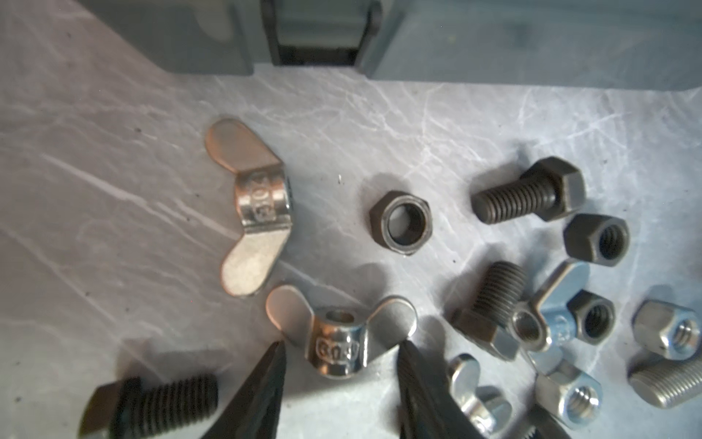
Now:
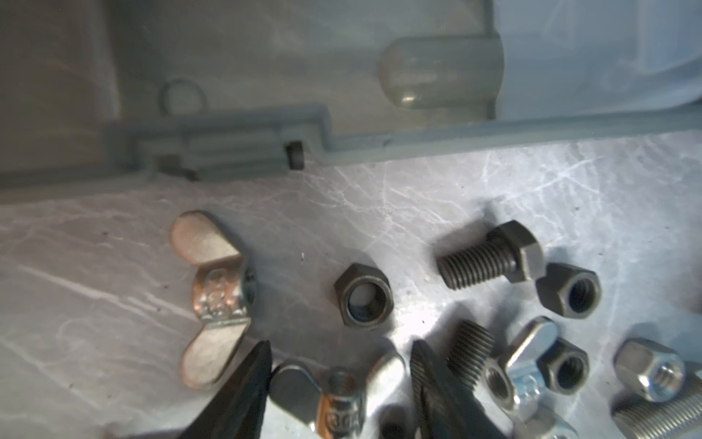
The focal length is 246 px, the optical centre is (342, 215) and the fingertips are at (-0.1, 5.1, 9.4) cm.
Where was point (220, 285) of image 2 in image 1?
[263, 185]
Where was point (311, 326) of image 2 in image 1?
[343, 254]
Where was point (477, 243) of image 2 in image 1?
[512, 182]
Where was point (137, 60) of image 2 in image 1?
out of view
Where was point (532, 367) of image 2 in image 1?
[563, 308]
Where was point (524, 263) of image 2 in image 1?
[565, 193]
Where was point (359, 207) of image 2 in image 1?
[399, 135]
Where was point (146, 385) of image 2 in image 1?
[167, 300]
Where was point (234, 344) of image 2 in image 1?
[276, 252]
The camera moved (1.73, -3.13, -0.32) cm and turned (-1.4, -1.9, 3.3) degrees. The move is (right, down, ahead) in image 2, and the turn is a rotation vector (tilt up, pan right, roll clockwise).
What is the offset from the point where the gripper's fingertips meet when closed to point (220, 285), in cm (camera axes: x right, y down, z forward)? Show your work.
Same point in image 1: (263, 185)
Lens distortion: small
Corrected for the turn = (263, 185) rotated by (1.4, 1.9, -3.3) degrees = (270, 184)
Disparity in y = 184 - 285 = -101 px
Pixels from centre = 184 - 215 = -31 px
Depth = (focal length * move down - pixels from centre * move ahead) / disparity = (246 * (-3.13) - (-31) * (-0.32)) / (-101) = (-769.98 - 9.92) / (-101) = -779.9 / (-101) = 7.7 cm
Right of the camera = (x - centre x) * depth / focal length = (220 - 342) * 7.7 / 246 = -3.8 cm
Down from the camera = (y - centre y) * depth / focal length = (285 - 215) * 7.7 / 246 = 2.2 cm
From the fingertips = (right, down, depth) - fingertips = (-3.8, 2.2, 7.7) - (-0.1, 5.1, 9.4) = (-3.7, -2.9, -1.7) cm
Would closing now pinch that exact spot? no
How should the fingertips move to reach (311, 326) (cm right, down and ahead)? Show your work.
Same point in image 1: (343, 254)
Lens distortion: small
Corrected for the turn = (343, 254) rotated by (1.4, 1.9, -3.3) degrees = (353, 248)
Disparity in y = 248 - 326 = -78 px
Pixels from centre = 248 - 215 = 33 px
Depth = (focal length * move down - pixels from centre * move ahead) / disparity = (246 * (-3.13) - 33 * (-0.32)) / (-78) = (-769.98 - (-10.56)) / (-78) = -759.42 / (-78) = 9.7 cm
Right of the camera ≈ -1.2 cm
Down from the camera ≈ 4.1 cm
From the fingertips = (right, down, depth) - fingertips = (-1.2, 4.1, 9.7) - (-0.1, 5.1, 9.4) = (-1.1, -1.0, 0.3) cm
Would closing now pinch that exact spot? maybe
